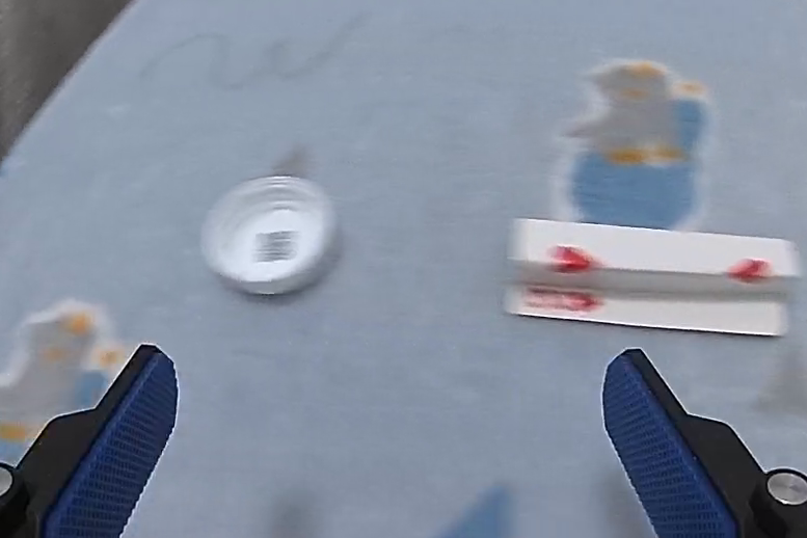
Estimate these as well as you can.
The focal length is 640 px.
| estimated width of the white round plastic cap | 4.7 centimeters |
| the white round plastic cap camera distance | 21.1 centimeters |
